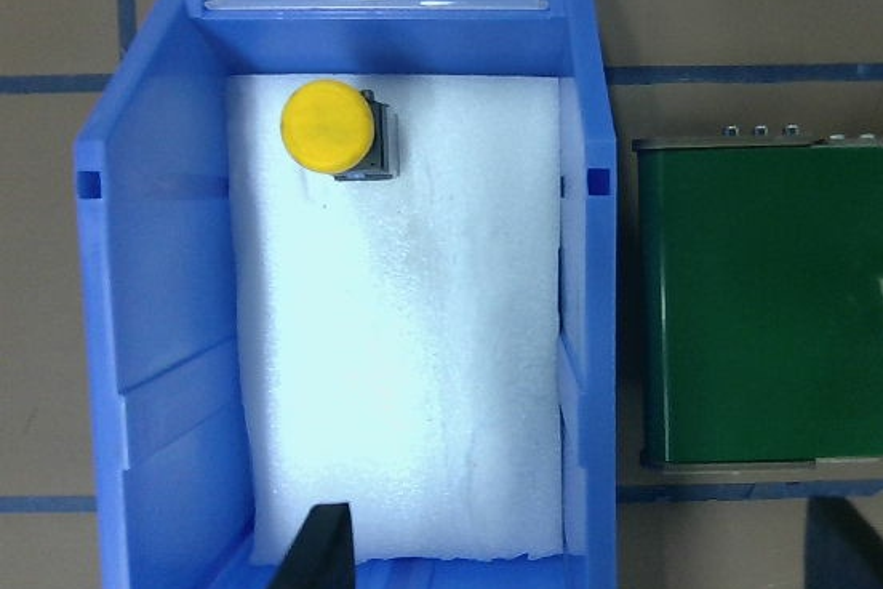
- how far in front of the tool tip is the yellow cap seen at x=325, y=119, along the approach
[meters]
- 0.150 m
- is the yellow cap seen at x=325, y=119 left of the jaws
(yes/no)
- Yes
